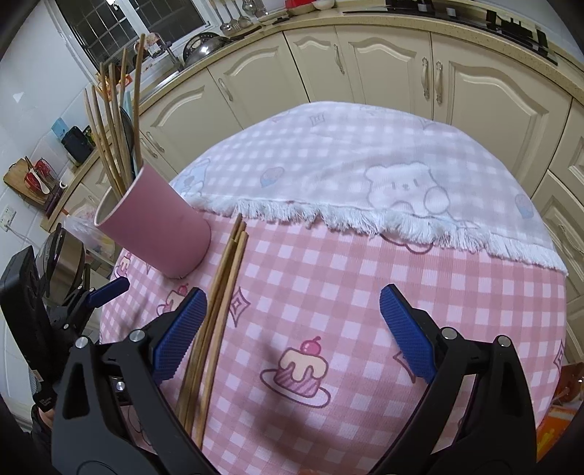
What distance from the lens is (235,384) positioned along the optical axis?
0.143 m

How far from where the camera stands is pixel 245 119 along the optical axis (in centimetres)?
109.9

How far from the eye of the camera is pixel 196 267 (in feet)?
0.729

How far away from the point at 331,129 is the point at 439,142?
0.134 metres

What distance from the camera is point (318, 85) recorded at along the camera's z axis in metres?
1.013

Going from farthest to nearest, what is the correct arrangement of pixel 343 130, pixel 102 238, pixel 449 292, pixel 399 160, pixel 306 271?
pixel 102 238 → pixel 343 130 → pixel 399 160 → pixel 306 271 → pixel 449 292

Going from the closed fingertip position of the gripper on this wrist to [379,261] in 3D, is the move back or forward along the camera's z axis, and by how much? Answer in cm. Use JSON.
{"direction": "forward", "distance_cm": 3.4}

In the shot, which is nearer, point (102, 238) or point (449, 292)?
point (449, 292)

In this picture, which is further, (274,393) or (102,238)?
(102,238)

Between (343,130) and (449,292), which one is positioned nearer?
(449,292)

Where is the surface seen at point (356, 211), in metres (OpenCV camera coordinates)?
(0.053, -0.012, 0.186)

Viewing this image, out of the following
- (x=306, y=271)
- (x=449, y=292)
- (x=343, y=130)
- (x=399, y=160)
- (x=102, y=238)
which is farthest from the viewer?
(x=102, y=238)

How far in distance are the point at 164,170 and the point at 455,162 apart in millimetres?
1208

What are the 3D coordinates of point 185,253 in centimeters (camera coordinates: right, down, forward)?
(-10.8, 2.9, 20.7)

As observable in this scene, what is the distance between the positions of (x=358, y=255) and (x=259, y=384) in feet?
0.422

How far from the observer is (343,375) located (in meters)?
0.126

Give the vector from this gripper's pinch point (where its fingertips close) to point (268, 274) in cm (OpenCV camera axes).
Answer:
(-2.3, 0.6, 6.0)

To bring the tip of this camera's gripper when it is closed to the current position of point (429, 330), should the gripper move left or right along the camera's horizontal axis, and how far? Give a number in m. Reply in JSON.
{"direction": "right", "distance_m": 0.051}

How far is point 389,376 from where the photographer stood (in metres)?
0.115

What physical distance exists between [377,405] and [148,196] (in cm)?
23.5

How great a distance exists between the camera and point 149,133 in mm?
858

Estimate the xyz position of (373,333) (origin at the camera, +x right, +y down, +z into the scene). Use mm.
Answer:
(55, 75, 136)

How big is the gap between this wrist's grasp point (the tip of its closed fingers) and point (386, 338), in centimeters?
7.5

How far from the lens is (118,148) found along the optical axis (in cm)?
17.2

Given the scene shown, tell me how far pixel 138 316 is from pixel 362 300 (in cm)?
25.6

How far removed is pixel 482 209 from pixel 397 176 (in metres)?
0.089

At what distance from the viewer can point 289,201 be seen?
0.715 ft
